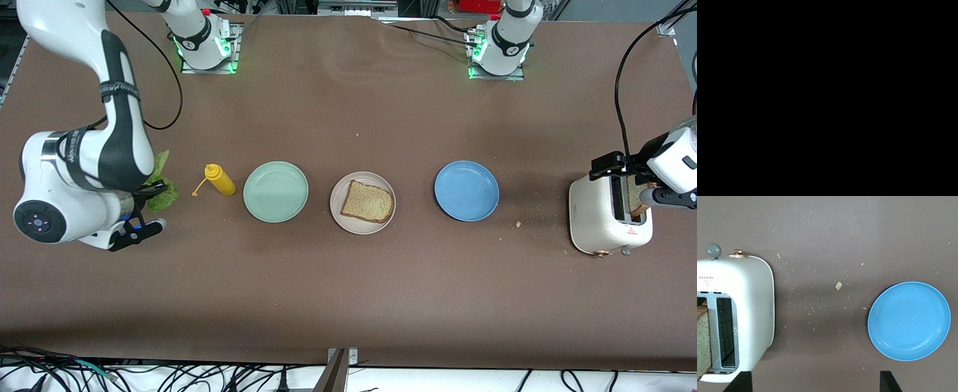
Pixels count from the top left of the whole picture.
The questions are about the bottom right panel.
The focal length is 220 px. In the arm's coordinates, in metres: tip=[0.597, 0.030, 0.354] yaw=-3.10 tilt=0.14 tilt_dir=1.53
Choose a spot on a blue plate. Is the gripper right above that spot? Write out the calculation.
Blue plate: at (908, 321)
Going straight down, the gripper lands at: (827, 285)
Offset right in the picture ≈ 0.198 m
Offset up in the picture ≈ -0.091 m
Picture right, in the arm's axes = (cos(yaw), sin(yaw)) = (cos(-3.10), sin(-3.10)) = (-0.999, -0.042)
Picture up, in the arm's axes = (-sin(yaw), cos(yaw)) = (0.042, -0.999)
Move = offset right · picture right + offset up · picture up = 0.198 · (-0.999, -0.042) + (-0.091) · (0.042, -0.999) = (-0.202, 0.083) m
Goal = tip + move = (0.597, 0.030) + (-0.202, 0.083) = (0.395, 0.113) m
Length of the move = √((-0.202)² + 0.083²) = 0.218 m
Lined up (within 0.02 m)? 0.218 ≥ 0.02, so no
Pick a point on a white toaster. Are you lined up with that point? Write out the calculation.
White toaster: at (753, 302)
Going straight down, the gripper lands at: (827, 285)
Offset right in the picture ≈ -0.128 m
Offset up in the picture ≈ -0.002 m
Picture right, in the arm's axes = (cos(yaw), sin(yaw)) = (cos(-3.10), sin(-3.10)) = (-0.999, -0.042)
Picture up, in the arm's axes = (-sin(yaw), cos(yaw)) = (0.042, -0.999)
Move = offset right · picture right + offset up · picture up = -0.128 · (-0.999, -0.042) + (-0.002) · (0.042, -0.999) = (0.128, 0.007) m
Goal = tip + move = (0.597, 0.030) + (0.128, 0.007) = (0.725, 0.037) m
Length of the move = √(0.128² + 0.007²) = 0.128 m
Lined up (within 0.02 m)? 0.128 ≥ 0.02, so no
